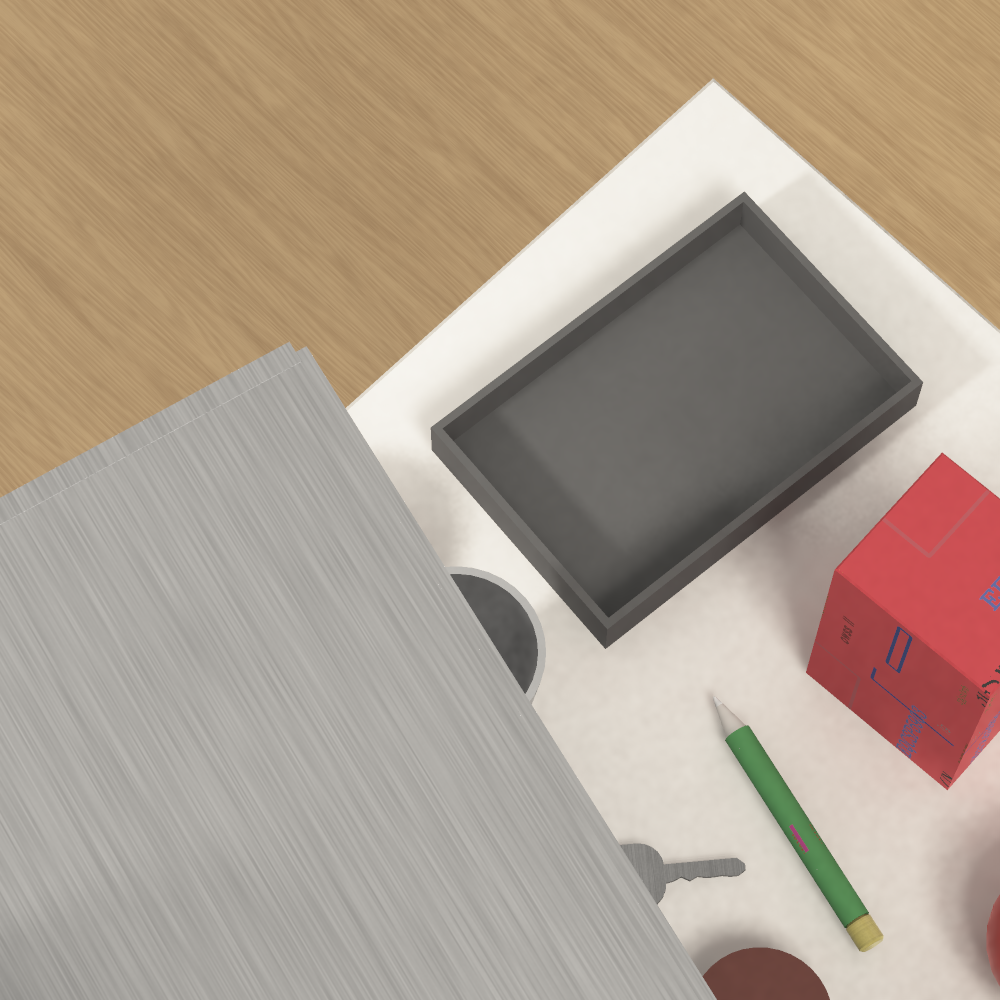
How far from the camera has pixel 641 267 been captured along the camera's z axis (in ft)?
4.562

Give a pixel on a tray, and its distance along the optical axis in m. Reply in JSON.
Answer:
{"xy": [675, 418], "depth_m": 1.363}

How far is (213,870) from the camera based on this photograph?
86.5 centimetres

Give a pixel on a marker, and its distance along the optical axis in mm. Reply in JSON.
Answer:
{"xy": [799, 831], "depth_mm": 1292}

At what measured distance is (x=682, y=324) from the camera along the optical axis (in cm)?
137.8

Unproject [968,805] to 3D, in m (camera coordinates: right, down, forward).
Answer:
(0.184, 0.120, 1.307)

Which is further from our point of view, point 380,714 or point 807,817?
point 807,817

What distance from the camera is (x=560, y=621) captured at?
4.378ft

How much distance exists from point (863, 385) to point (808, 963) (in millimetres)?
243

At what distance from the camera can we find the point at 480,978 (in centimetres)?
85.5

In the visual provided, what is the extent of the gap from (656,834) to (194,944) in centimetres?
46.7

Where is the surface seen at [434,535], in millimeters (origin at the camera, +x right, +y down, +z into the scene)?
(-27, 14, 1348)

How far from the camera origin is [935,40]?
2466 millimetres

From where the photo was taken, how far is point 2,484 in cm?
233.9

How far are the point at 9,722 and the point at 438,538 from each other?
48.1cm

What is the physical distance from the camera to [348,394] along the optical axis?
7.754ft

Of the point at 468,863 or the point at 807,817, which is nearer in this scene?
the point at 468,863

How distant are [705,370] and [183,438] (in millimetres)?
494
